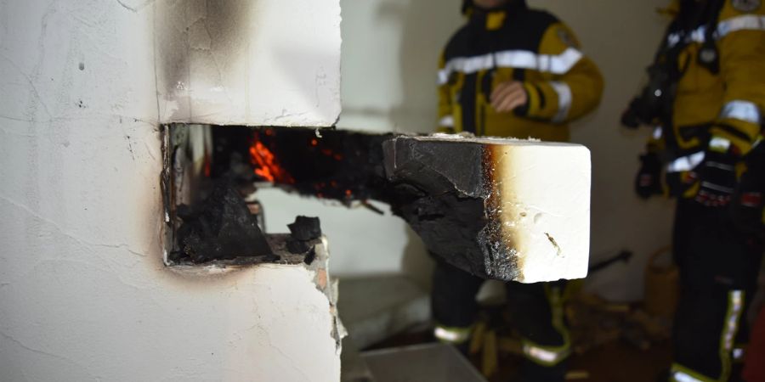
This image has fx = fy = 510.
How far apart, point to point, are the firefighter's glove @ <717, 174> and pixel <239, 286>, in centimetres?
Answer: 164.9 cm
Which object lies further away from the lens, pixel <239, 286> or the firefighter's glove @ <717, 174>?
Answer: the firefighter's glove @ <717, 174>
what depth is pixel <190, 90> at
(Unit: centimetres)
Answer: 102.2 cm
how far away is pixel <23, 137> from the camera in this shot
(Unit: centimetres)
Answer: 98.1 cm
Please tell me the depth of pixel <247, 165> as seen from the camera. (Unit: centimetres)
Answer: 176.4 cm
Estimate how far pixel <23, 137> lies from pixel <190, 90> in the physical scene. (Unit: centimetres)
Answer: 32.2 cm
